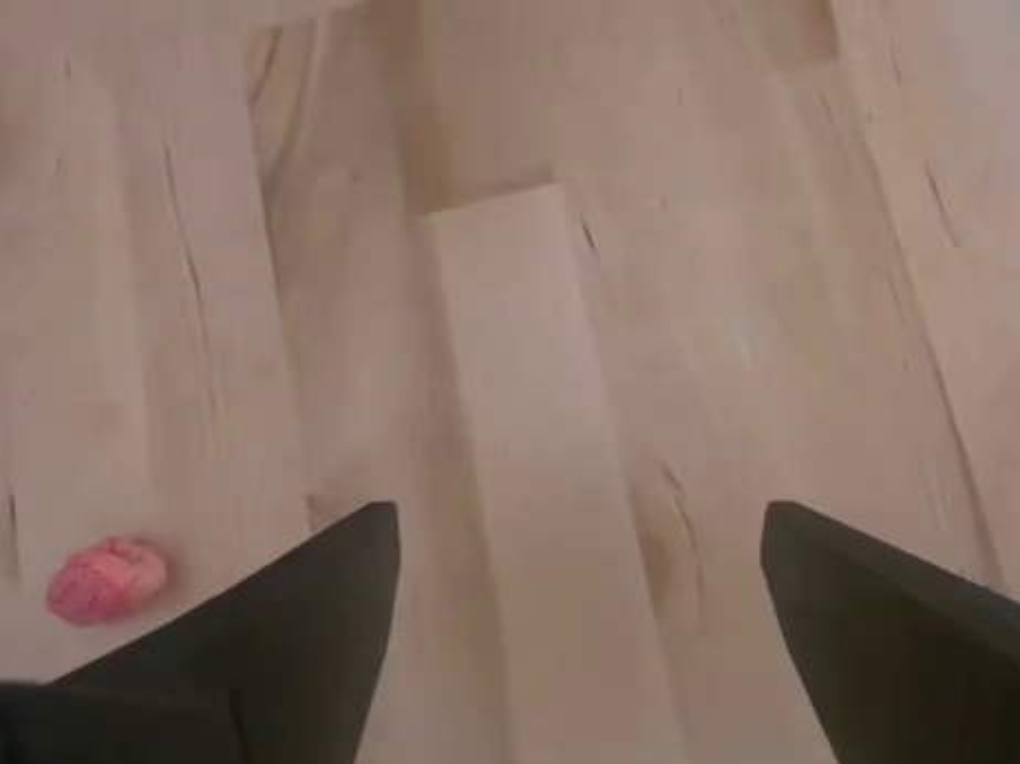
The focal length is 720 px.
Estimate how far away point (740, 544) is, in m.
0.199
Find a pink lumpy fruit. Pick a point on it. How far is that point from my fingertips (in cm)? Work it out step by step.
Where the fingertips would meet: at (593, 526), depth ≈ 10.9 cm
Pink lumpy fruit: at (111, 577), depth ≈ 19.5 cm
Ahead = object depth - fingertip depth = 19.5 - 10.9 = 8.6 cm
Right of the fingertips ≈ -12.4 cm
Down from the fingertips ≈ 2.9 cm
Straight-line distance = √(ahead² + right² + down²) = √(8.6² + (-12.4)² + 2.9²) = 15.4 cm
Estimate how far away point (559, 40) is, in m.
0.227
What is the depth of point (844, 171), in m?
0.212
